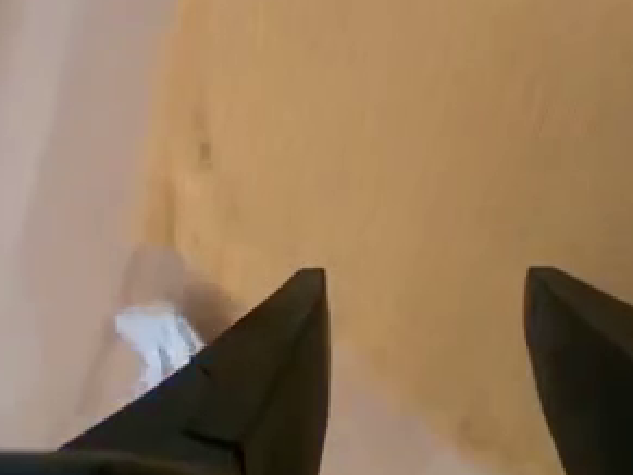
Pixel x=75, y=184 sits 20.1 cm from the camera.
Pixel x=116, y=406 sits 20.4 cm from the camera.
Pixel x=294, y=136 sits 15.2 cm from the camera.
